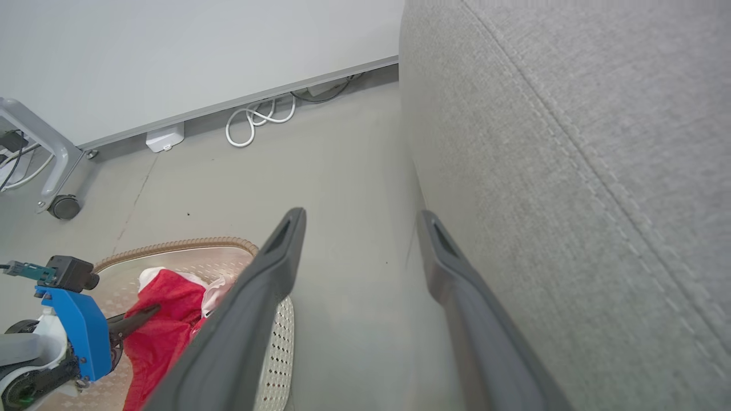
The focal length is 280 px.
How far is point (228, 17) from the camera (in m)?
0.545
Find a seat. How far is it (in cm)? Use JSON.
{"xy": [571, 170], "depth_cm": 11.5}
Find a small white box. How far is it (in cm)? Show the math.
Pixel: (164, 139)
Edges: (146, 144), (184, 133)
Span in pixels = sqrt((184 - 146)^2 + (144 - 133)^2) = 40 px
Physical span: about 10.2 cm
Distance from the camera = focal length * physical span / span in pixels = 280 * 10.2 / 40 = 71.4 cm
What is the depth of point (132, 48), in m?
0.558
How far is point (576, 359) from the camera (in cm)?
10.3
